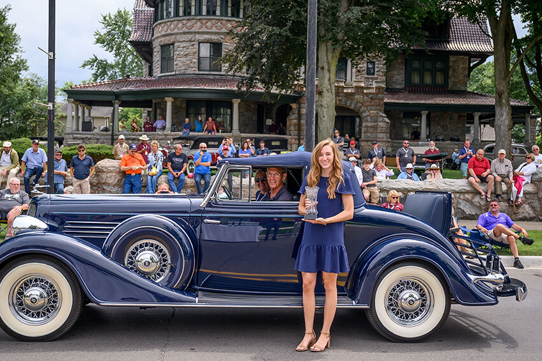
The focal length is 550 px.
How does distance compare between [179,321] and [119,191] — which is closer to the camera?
[179,321]

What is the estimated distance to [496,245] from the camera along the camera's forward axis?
6561 millimetres

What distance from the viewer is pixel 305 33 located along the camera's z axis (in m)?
21.7

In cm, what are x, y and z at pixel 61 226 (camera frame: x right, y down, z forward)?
(-227, 50, 591)

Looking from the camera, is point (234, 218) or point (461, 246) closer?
point (234, 218)

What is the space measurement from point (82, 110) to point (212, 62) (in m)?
10.9

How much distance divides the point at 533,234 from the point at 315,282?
955cm

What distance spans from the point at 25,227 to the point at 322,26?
55.2 feet

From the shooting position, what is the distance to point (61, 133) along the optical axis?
77815 millimetres

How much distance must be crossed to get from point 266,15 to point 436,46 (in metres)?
21.0

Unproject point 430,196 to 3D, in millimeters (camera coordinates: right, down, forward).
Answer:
(1909, 191, 6678)

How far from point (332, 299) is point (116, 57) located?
5968 cm

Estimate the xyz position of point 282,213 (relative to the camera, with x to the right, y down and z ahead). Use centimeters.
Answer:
(12, 35, 575)

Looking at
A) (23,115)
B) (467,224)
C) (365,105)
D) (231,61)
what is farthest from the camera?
(23,115)

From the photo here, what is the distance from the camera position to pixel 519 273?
9.75m

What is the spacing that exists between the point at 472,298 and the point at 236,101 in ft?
90.9

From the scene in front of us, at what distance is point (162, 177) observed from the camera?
15.2 metres

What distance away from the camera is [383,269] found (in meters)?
5.53

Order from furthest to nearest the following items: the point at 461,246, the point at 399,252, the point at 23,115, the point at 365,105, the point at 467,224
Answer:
1. the point at 23,115
2. the point at 365,105
3. the point at 467,224
4. the point at 461,246
5. the point at 399,252

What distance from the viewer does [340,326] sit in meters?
6.28

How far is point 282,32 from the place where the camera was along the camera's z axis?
1979cm

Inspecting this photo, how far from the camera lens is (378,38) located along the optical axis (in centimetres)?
2175
